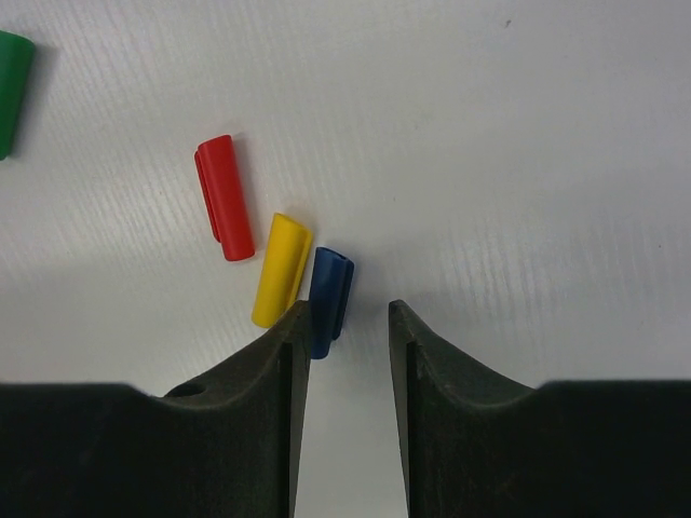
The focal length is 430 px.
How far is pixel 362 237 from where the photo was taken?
0.15m

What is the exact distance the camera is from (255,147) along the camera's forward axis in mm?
145

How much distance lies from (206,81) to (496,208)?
0.353ft

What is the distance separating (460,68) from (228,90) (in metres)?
0.08

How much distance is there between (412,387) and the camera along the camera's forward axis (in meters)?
0.09

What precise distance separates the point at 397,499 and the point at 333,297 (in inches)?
3.99

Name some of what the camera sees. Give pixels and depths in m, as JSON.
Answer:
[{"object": "yellow cap", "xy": [280, 270], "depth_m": 0.149}, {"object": "blue cap", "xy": [330, 294], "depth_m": 0.151}]

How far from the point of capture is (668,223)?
0.493 feet

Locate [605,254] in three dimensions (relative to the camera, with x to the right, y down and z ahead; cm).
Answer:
(9.2, -0.4, 15.4)

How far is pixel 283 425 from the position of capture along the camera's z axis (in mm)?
86

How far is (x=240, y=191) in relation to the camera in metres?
0.14

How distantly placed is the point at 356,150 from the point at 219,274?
0.07 meters

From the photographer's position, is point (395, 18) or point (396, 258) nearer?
point (395, 18)

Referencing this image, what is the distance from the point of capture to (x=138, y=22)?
0.14 meters

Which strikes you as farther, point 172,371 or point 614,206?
point 172,371

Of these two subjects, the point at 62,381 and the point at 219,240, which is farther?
the point at 62,381

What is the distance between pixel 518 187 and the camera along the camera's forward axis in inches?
5.80

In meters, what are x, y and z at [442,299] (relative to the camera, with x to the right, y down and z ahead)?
(0.034, 0.013, 0.159)
